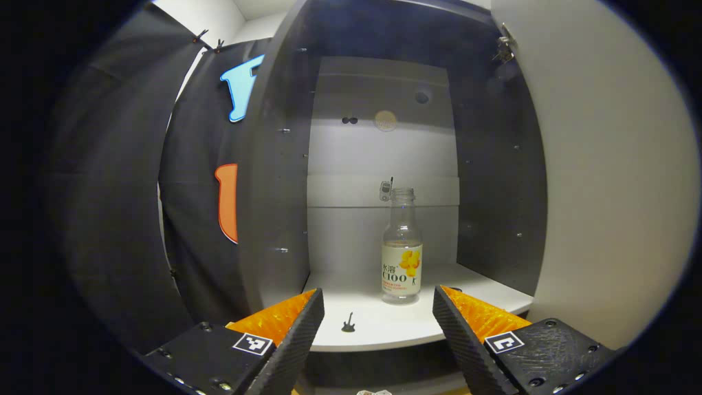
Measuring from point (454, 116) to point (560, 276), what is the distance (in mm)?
479

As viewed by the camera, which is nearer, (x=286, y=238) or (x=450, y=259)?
(x=286, y=238)

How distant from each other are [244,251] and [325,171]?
32.1cm

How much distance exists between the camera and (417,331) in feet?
0.624

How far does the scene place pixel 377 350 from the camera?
0.595 ft

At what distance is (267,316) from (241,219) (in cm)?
9.4

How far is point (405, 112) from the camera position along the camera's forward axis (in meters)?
0.484

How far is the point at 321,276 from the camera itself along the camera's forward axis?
16.35 inches

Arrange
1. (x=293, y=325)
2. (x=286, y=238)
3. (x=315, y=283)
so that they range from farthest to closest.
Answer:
1. (x=315, y=283)
2. (x=286, y=238)
3. (x=293, y=325)

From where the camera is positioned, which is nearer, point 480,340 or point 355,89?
point 480,340

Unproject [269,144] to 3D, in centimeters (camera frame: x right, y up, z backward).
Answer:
(-8.5, 6.0, -20.9)

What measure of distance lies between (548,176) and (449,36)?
0.386m

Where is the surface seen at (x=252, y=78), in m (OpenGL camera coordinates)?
(-0.392, 0.499, -0.657)

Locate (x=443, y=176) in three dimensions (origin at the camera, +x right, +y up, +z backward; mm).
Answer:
(212, 55, -474)

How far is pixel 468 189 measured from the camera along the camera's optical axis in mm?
426

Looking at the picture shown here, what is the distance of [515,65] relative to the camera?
21.2 cm

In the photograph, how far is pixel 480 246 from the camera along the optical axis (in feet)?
1.202

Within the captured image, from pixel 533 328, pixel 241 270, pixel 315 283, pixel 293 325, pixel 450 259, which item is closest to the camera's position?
pixel 533 328

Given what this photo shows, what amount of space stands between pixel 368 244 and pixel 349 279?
0.325 ft

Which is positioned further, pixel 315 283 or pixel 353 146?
pixel 353 146

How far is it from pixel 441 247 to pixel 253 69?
942 millimetres

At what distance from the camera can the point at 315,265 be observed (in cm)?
45.4

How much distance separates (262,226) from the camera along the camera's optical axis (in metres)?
0.196
